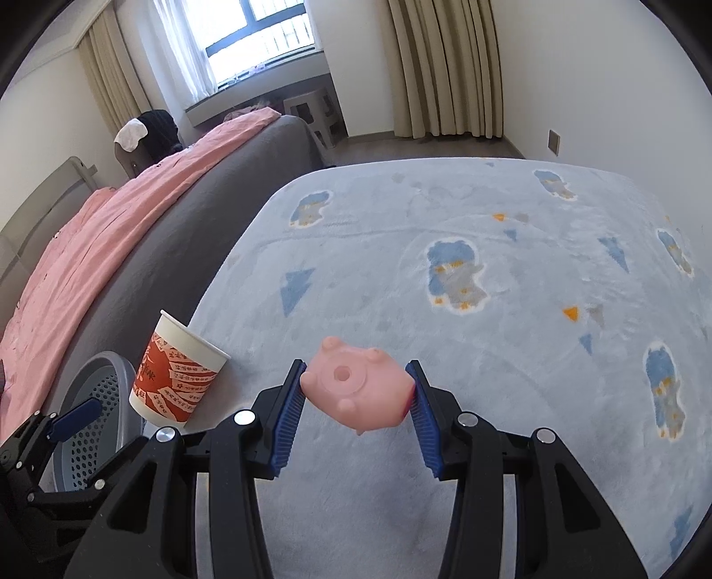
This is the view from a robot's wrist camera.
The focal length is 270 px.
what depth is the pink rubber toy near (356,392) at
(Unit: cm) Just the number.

9.8

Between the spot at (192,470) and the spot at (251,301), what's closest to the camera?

spot at (192,470)

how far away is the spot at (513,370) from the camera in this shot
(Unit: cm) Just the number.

15.9

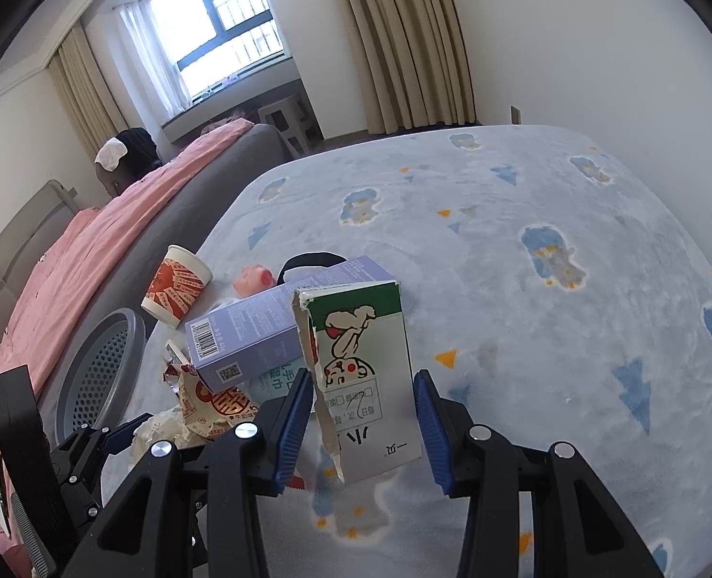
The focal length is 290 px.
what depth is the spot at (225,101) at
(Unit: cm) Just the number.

184.6

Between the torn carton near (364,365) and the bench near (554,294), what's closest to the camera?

torn carton

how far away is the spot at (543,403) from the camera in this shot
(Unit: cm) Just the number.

14.6

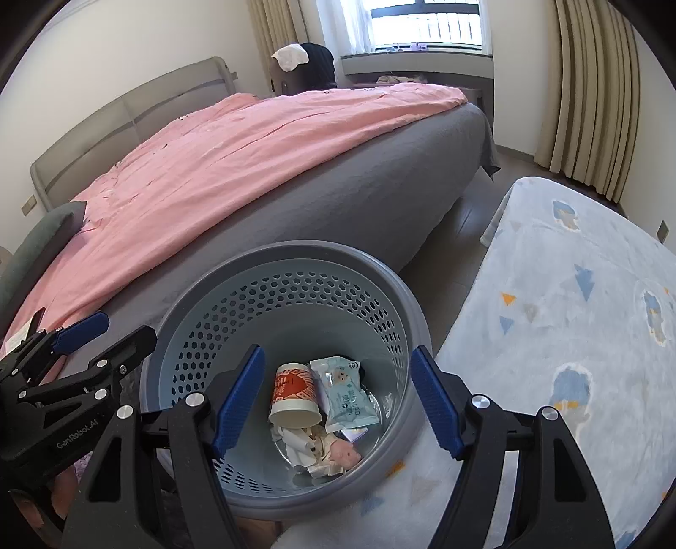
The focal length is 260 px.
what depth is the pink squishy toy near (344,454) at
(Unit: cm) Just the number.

29.8

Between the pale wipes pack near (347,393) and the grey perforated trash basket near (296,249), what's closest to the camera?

grey perforated trash basket

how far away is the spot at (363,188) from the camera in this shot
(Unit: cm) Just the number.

40.7

